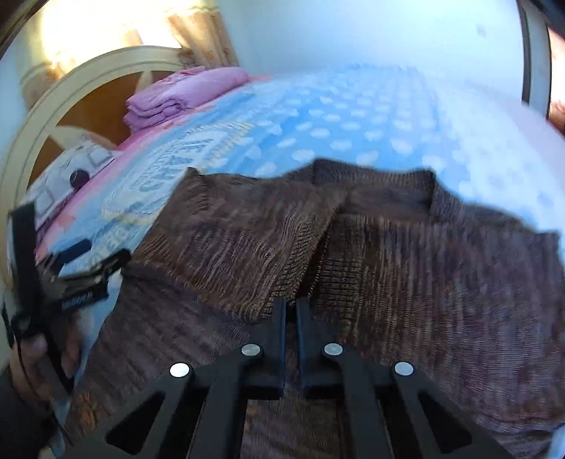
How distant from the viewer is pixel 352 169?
0.755ft

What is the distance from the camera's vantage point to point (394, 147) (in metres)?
0.26

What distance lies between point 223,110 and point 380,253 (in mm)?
626

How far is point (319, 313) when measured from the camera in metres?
0.14

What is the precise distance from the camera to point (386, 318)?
0.395ft

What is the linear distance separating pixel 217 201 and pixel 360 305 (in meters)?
0.18

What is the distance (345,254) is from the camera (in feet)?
0.52

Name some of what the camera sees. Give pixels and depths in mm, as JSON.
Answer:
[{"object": "brown striped knit sweater", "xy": [416, 264], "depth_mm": 138}]

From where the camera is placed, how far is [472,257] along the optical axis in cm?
12.4

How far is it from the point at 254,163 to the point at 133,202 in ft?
0.73

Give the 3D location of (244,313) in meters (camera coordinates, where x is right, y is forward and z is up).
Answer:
(-0.026, 0.148, -0.057)

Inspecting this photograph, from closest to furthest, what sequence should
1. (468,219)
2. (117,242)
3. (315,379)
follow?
(315,379) < (468,219) < (117,242)

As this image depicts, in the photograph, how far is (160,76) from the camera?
97.0 cm

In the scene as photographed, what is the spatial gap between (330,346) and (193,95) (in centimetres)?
100.9

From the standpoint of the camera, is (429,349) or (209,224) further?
(209,224)

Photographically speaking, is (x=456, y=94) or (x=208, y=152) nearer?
(x=208, y=152)

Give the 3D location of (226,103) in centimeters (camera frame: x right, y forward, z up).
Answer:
(-18.7, 66.3, 42.2)

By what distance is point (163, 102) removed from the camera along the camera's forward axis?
2.562 ft
